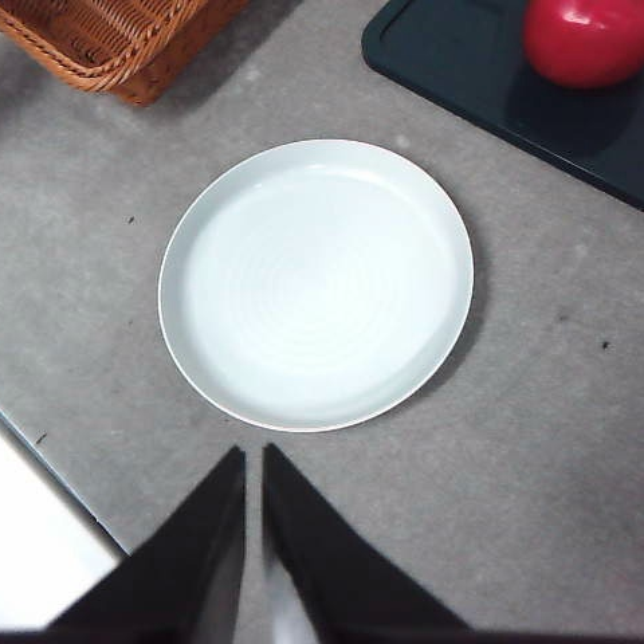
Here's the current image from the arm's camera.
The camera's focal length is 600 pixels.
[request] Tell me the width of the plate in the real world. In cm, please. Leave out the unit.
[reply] 18.5
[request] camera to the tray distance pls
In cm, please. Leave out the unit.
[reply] 38.6
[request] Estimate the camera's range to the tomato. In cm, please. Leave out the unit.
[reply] 31.7
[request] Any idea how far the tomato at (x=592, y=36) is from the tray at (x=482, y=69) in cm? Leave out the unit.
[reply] 7.7
